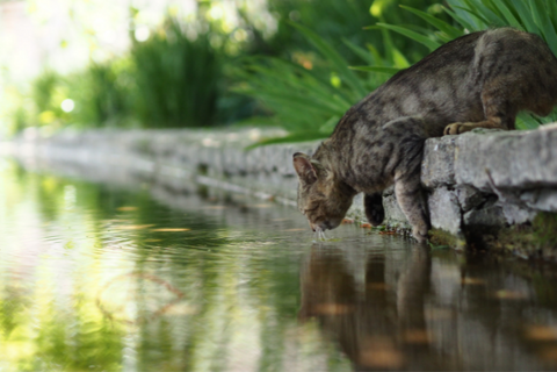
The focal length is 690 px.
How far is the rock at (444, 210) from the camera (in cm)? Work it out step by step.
Opposite edges: (444, 186), (451, 233)
True size ≈ 19.8 cm
Size in pixels = √((451 − 444)² + (233 − 186)²) = 48 px
Distance from the camera = focal length × true size ÷ size in pixels = 690 × 19.8 ÷ 48 = 284.6 cm
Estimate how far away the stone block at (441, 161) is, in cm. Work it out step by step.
Opposite edges: (438, 137), (436, 187)
True size ≈ 20.2 cm
Size in pixels = √((438 − 436)² + (187 − 137)²) = 50 px
Distance from the camera = focal length × true size ÷ size in pixels = 690 × 20.2 ÷ 50 = 278.8 cm
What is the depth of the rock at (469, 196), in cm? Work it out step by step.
Opposite edges: (457, 198), (485, 198)
True size ≈ 11.0 cm
Size in pixels = 485 − 457 = 28 px
Distance from the camera = focal length × true size ÷ size in pixels = 690 × 11.0 ÷ 28 = 271.1 cm
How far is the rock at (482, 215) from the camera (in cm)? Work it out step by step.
Opposite edges: (463, 219), (505, 217)
True size ≈ 16.3 cm
Size in pixels = √((505 − 463)² + (219 − 217)²) = 42 px
Distance from the camera = focal length × true size ÷ size in pixels = 690 × 16.3 ÷ 42 = 267.8 cm
